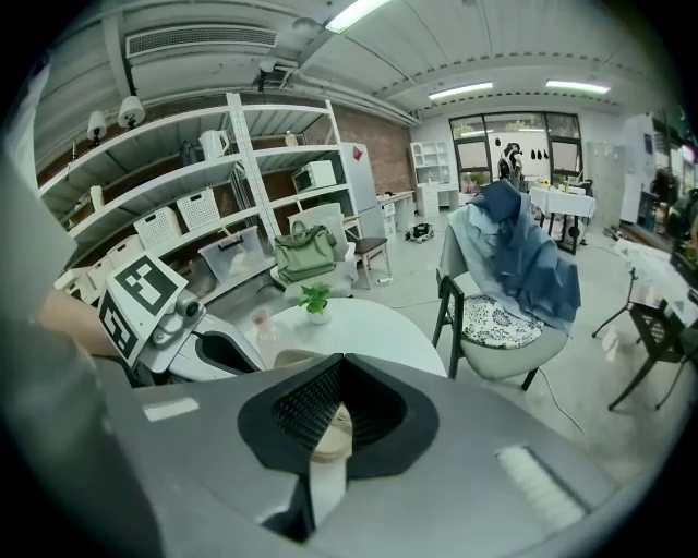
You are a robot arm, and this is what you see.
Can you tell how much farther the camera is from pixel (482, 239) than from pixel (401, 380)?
0.47 metres.
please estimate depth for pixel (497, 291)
0.52 metres.
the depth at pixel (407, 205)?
2.74 metres.
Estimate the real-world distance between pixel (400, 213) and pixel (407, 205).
0.20 metres.
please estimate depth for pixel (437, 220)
3.09 metres.
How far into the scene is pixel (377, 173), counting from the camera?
2.88 metres.
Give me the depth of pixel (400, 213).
2.76 metres.
